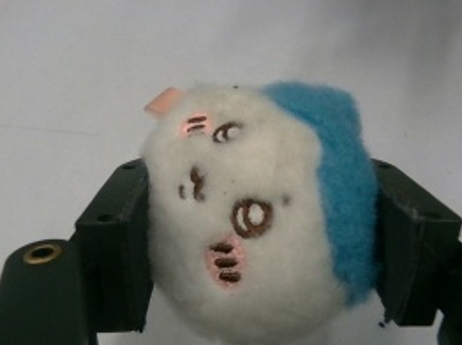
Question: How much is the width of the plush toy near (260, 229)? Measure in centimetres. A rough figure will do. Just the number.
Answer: 5

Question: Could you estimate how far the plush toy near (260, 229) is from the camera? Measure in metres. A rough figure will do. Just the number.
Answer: 0.07

